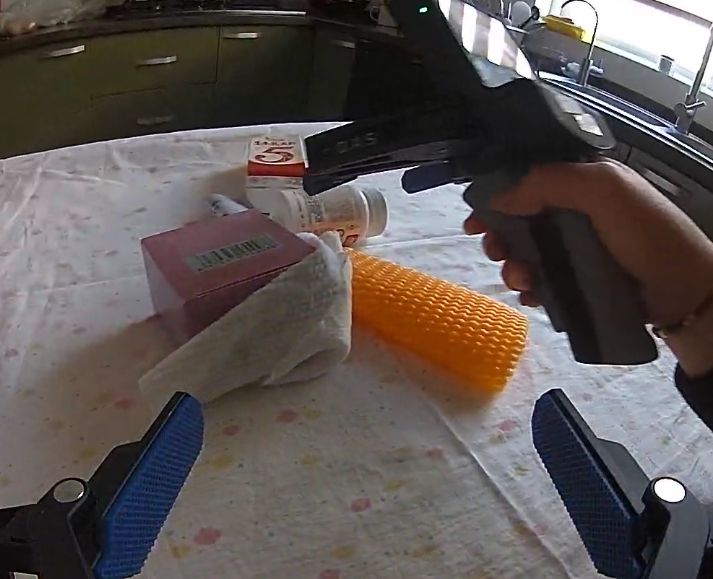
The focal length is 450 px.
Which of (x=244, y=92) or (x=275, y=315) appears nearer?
(x=275, y=315)

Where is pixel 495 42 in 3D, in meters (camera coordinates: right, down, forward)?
(0.075, -0.132, 0.204)

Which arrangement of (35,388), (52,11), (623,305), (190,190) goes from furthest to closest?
(52,11), (190,190), (35,388), (623,305)

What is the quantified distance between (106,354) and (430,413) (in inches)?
7.39

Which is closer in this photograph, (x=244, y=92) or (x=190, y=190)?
(x=190, y=190)

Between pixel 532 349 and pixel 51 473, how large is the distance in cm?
29.9

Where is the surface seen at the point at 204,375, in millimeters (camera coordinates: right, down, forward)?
(-70, 40, 195)

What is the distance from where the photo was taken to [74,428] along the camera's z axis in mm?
186

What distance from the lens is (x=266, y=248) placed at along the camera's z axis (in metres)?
0.23

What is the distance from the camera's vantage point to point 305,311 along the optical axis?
0.711 ft

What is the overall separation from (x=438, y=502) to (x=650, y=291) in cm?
13.5

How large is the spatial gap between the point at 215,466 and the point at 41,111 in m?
1.49

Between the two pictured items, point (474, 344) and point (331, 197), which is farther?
point (331, 197)

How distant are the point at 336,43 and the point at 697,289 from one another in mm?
1578

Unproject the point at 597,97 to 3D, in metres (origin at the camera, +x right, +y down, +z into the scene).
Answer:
(0.705, -0.563, 1.081)

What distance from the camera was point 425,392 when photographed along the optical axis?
0.812 feet

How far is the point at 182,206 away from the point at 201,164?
86 mm

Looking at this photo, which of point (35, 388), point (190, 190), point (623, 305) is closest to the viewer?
point (623, 305)

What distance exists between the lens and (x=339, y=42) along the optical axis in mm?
1423

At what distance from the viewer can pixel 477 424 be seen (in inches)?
9.13

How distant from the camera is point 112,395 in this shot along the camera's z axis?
0.21m

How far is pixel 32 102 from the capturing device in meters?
1.06

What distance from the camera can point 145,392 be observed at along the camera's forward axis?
0.17 meters
